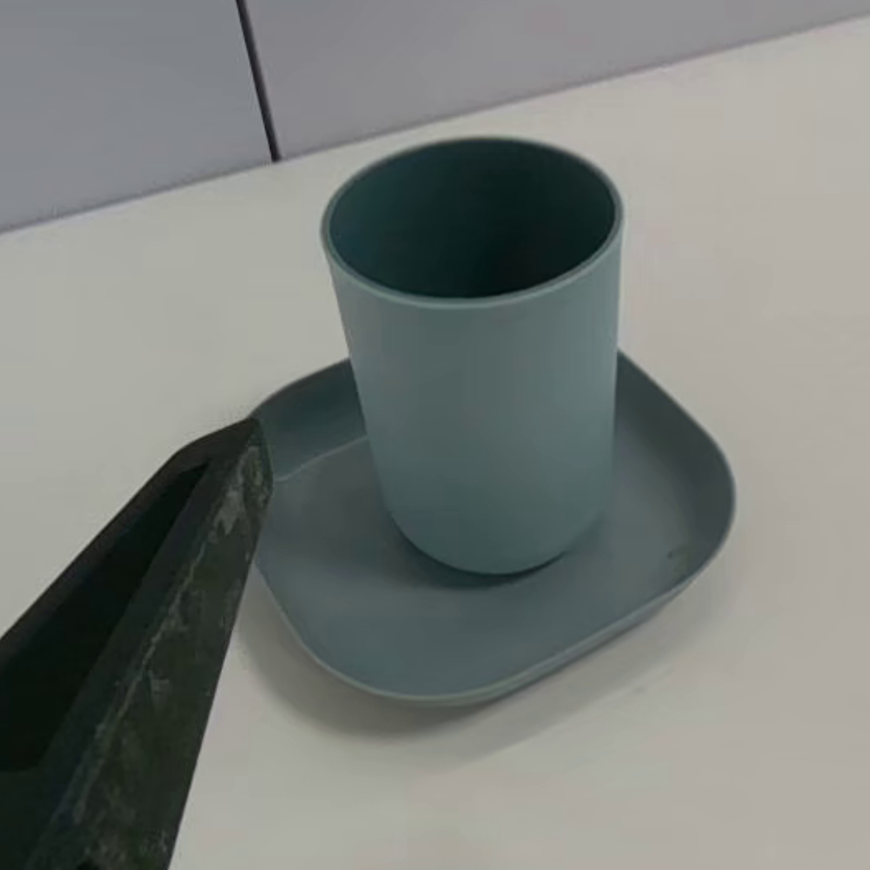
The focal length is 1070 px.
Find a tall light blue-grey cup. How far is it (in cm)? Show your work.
Position in the image: (473, 225)
Edge pixels: (472, 139), (472, 571)
Apparent span = 571 − 139 = 432 px
Physical span ≈ 11.7 cm
Depth = focal length × physical span ÷ apparent span = 1070 × 11.7 ÷ 432 = 29.0 cm
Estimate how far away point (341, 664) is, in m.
0.282
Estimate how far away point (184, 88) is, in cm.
44.4
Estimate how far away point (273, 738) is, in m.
0.280
